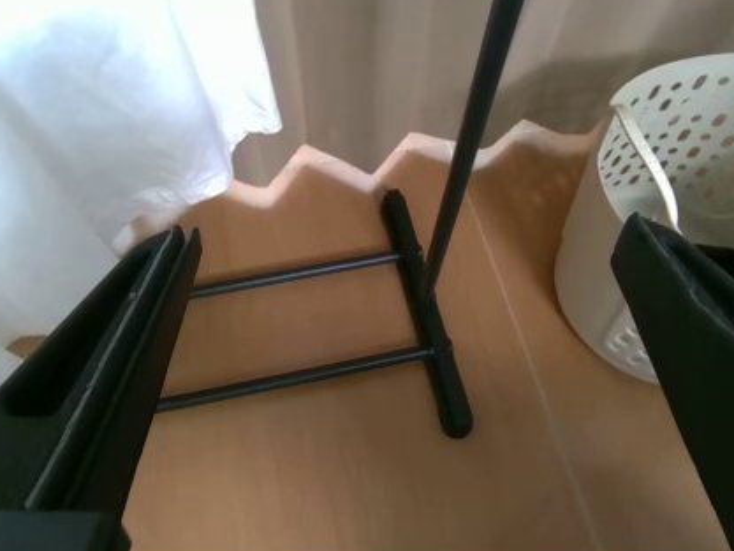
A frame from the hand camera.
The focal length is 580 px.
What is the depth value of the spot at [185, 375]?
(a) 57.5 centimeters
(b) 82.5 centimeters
(b) 82.5 centimeters
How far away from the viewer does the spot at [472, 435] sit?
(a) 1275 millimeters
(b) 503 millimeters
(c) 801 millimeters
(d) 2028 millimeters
(c) 801 millimeters
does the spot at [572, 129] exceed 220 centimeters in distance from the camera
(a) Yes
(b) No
(b) No
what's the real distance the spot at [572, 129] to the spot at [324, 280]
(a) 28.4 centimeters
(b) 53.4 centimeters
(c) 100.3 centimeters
(b) 53.4 centimeters
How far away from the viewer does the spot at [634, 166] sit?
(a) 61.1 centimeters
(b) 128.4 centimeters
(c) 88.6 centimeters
(c) 88.6 centimeters
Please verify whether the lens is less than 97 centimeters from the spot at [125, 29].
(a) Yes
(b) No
(a) Yes
